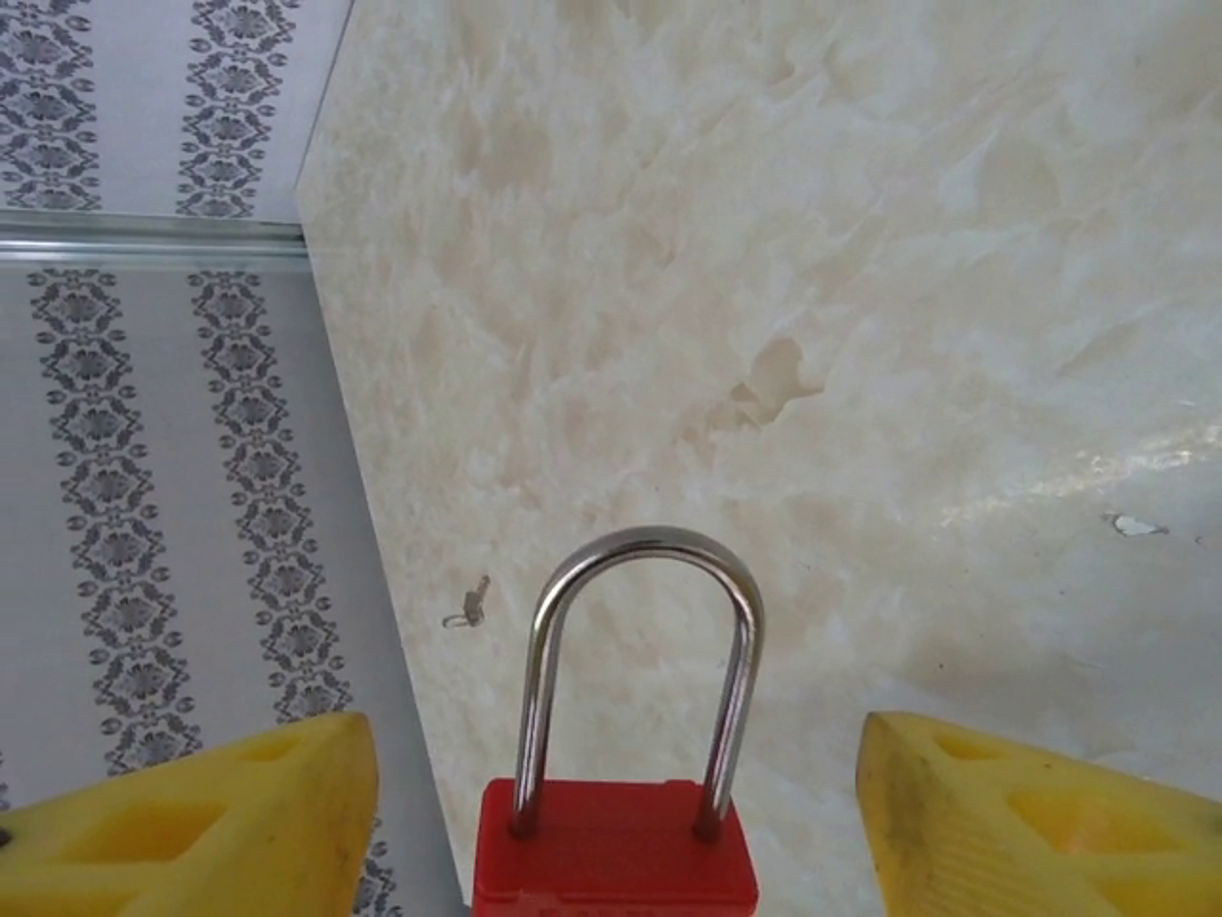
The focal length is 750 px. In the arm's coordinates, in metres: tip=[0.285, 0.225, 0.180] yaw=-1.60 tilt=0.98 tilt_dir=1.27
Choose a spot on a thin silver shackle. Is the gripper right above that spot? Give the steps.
Thin silver shackle: at (745, 663)
Where the gripper would land: (741, 698)
Error right in the picture ~ 0.000 m
Error up in the picture ~ 0.005 m
Picture right, in the arm's axes = (cos(yaw), sin(yaw)) = (cos(-1.60), sin(-1.60)) = (-0.029, -1.000)
Picture up, in the arm's axes = (-sin(yaw), cos(yaw)) = (1.000, -0.029)
Move = error right * picture right + error up * picture up = 0.000 * (-0.029, -1.000) + 0.005 * (1.000, -0.029) = (0.005, 0.000) m
New position = tip + move = (0.285, 0.225) + (0.005, 0.000) = (0.290, 0.225) m
Distance to move = sqrt(0.005**2 + 0.000**2) = 0.005 m
Lined up (within 0.02 m)? 0.005 < 0.02, so yes
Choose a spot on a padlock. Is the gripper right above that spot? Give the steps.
Padlock: at (566, 849)
Where the gripper would land: (741, 698)
Error right in the picture ~ -0.010 m
Error up in the picture ~ -0.021 m
Picture right, in the arm's axes = (cos(yaw), sin(yaw)) = (cos(-1.60), sin(-1.60)) = (-0.029, -1.000)
Picture up, in the arm's axes = (-sin(yaw), cos(yaw)) = (1.000, -0.029)
Move = error right * picture right + error up * picture up = -0.010 * (-0.029, -1.000) + (-0.021) * (1.000, -0.029) = (-0.021, 0.011) m
New position = tip + move = (0.285, 0.225) + (-0.021, 0.011) = (0.264, 0.236) m
Distance to move = sqrt((-0.021)**2 + 0.011**2) = 0.024 m
Lined up (within 0.02 m)? 0.024 >= 0.02, so no
